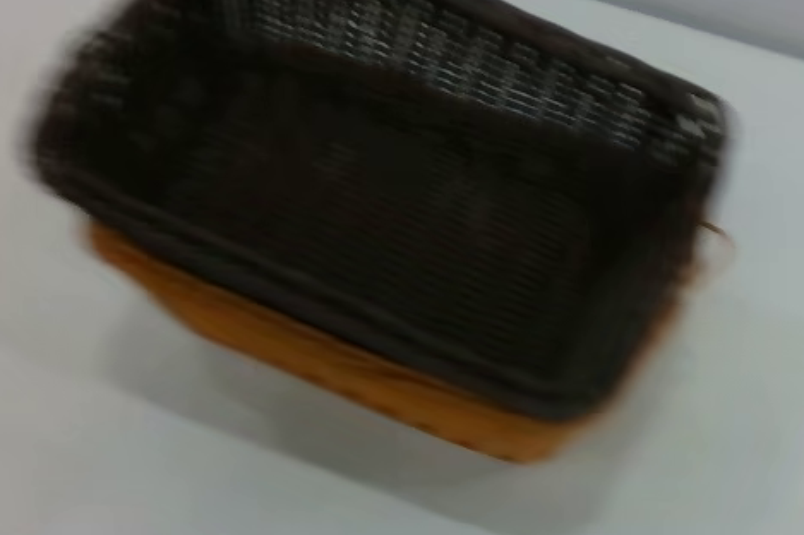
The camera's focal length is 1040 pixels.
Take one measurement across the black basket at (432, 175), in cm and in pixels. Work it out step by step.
Physical span ≈ 33.4 cm
Opposite edges: (98, 31), (681, 281)
Span in the image = √((681 − 98)² + (281 − 31)²) = 634 px
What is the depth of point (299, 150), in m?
0.681
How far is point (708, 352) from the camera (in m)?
0.652
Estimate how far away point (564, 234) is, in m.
0.682
